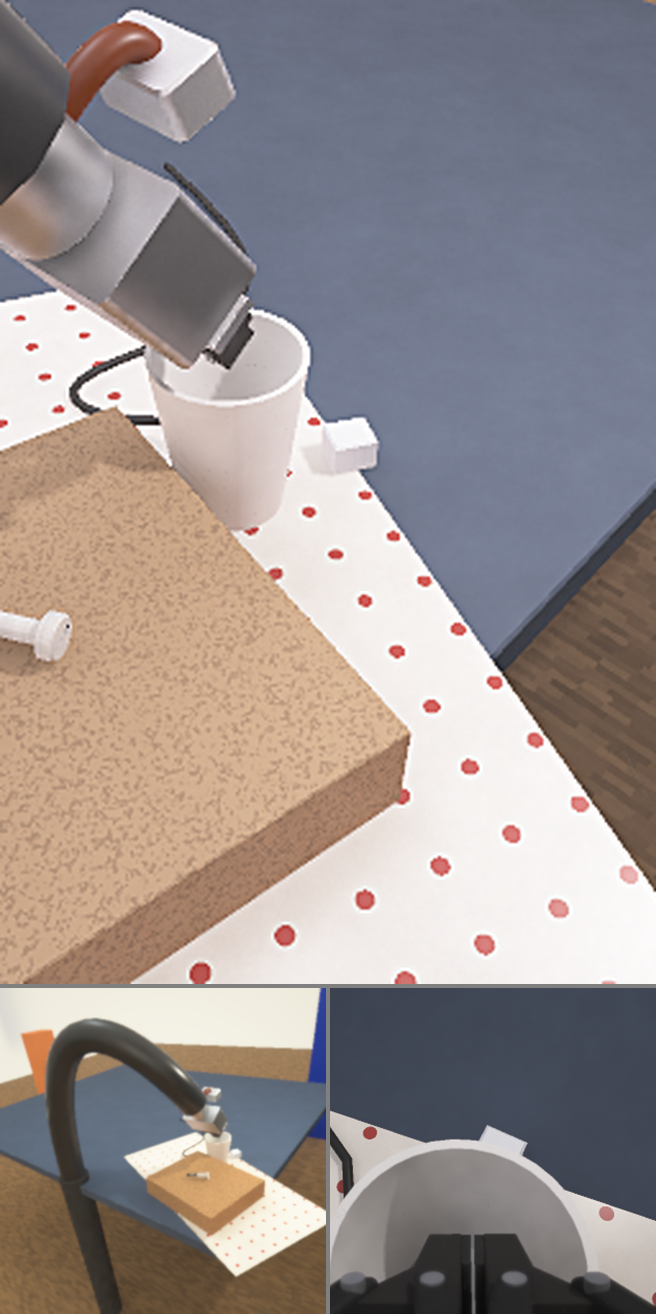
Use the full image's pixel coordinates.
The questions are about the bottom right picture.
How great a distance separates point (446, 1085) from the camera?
0.822 feet

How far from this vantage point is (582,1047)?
0.271 meters

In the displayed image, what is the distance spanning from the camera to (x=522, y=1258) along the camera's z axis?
0.312 feet

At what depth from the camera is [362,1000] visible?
27.0 centimetres

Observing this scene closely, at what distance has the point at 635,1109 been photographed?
257 millimetres

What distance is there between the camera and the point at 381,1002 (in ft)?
0.888

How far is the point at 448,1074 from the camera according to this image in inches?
10.00

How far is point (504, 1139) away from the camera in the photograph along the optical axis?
8.57 inches

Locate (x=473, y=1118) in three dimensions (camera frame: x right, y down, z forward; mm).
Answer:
(-11, -19, 244)

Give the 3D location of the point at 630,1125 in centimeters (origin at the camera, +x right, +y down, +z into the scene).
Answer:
(7.6, -1.4, 25.2)

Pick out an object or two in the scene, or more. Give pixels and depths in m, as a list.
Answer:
- cup (454, 1203): 0.169 m
